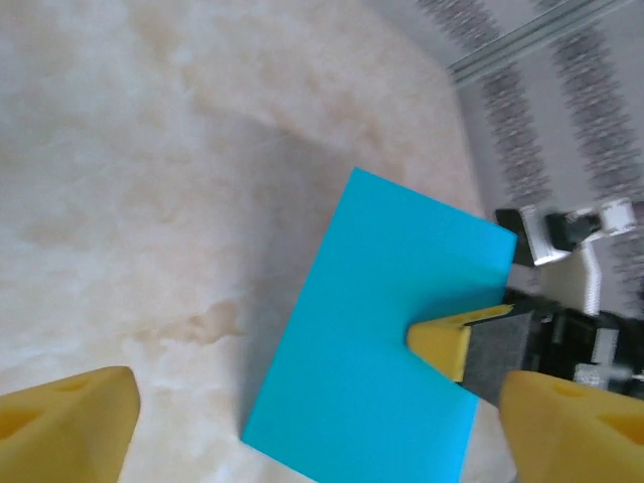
Which is closer: pixel (x=247, y=347), pixel (x=355, y=93)? -> pixel (x=247, y=347)
Between pixel (x=613, y=328) and pixel (x=42, y=88), how far is it? A rough figure will do. Don't use digits. -> thirteen inches
If you measured straight from pixel (x=355, y=93) to pixel (x=145, y=343) with a ruler, what would you get? A rough figure will do. Don't use digits. -> fifteen inches
Distance of pixel (x=145, y=343) from camera < 4 inches? -> no
